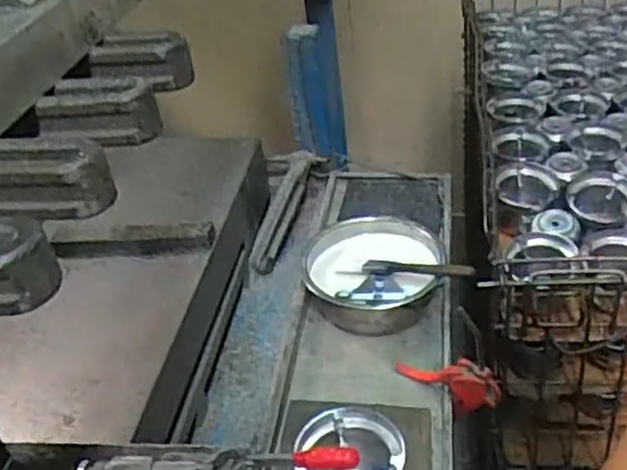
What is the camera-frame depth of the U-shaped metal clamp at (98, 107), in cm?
36.4
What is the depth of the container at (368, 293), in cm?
85.9
